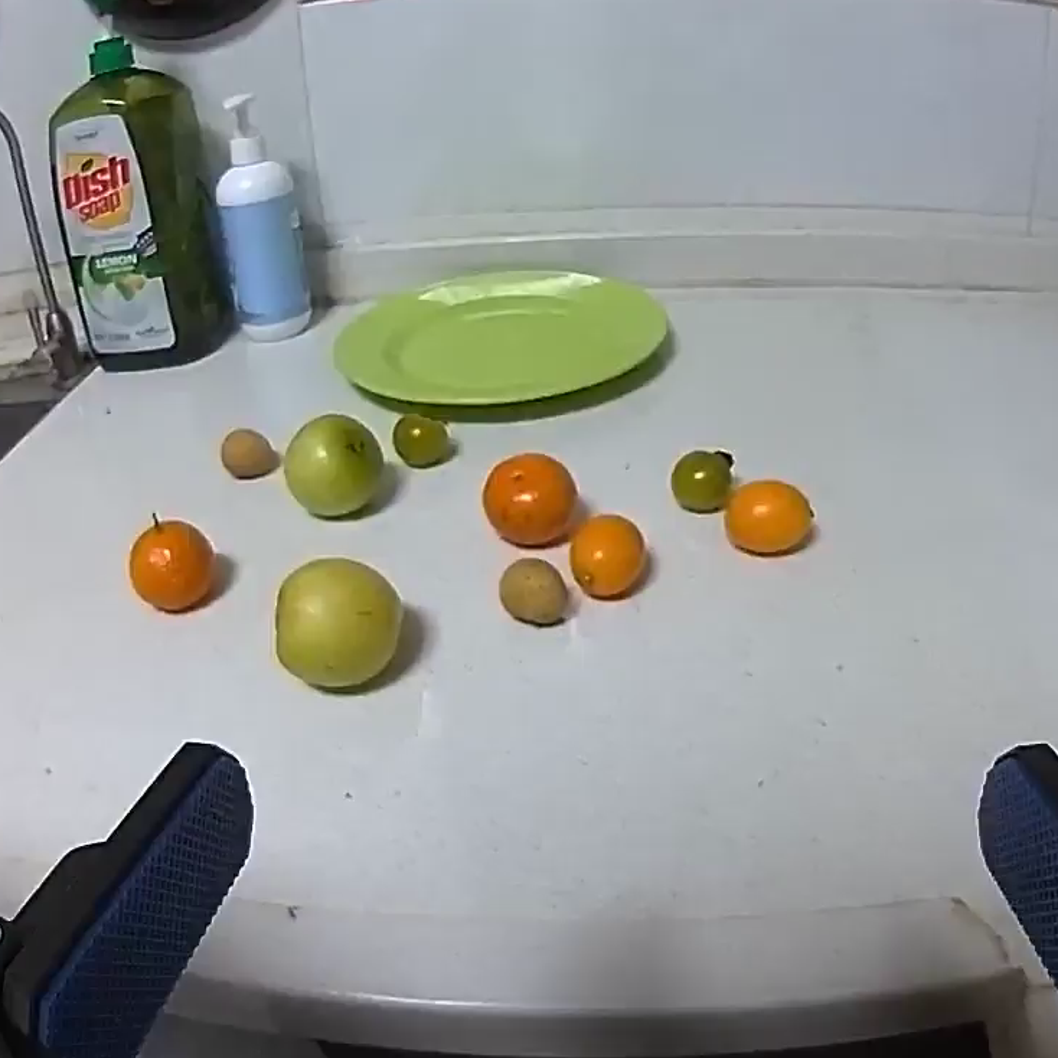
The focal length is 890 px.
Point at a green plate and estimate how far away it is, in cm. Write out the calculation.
Location: (502, 339)
Edges: (334, 359), (667, 322)
Size in pixels = √((667 - 334)² + (359 - 322)²) = 335 px
Real size ≈ 22.0 cm
Distance = focal length × real size / size in pixels = 890 × 22.0 / 335 = 58.4 cm
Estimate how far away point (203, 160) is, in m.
0.588
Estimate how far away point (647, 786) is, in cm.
28.6
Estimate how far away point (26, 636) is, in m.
0.350
